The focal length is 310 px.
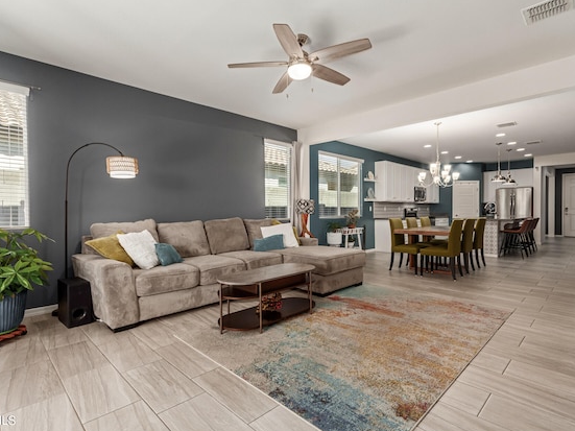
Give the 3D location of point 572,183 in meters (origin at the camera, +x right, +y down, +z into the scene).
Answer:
(10.16, -1.15, 11.59)

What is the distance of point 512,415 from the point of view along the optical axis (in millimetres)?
1708

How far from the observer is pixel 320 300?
3.84 metres

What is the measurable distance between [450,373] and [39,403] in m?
2.57

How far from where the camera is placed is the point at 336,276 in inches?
162

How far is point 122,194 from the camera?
3.97 m

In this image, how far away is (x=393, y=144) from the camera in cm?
768

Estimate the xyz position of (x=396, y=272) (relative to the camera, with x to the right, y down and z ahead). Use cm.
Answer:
(188, 100, 551)

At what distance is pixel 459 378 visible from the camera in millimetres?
2091

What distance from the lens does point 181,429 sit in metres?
1.57

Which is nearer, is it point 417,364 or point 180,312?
point 417,364

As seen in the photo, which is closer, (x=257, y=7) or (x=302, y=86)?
(x=257, y=7)

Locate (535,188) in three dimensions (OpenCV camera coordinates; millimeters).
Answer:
(7602, -830, 9911)

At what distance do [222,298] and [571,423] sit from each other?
2.38 meters

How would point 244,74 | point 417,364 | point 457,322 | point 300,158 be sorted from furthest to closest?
1. point 300,158
2. point 244,74
3. point 457,322
4. point 417,364

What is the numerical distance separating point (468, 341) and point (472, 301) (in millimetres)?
1384

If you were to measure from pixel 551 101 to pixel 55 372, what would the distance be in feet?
22.2

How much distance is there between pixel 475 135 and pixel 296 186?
4.01m

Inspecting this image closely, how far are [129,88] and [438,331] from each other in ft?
14.9

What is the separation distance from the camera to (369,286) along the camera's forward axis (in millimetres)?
4491

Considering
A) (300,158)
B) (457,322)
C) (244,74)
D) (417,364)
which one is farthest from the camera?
(300,158)

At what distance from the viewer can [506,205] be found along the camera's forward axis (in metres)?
10.6

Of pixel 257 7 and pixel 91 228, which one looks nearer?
pixel 257 7
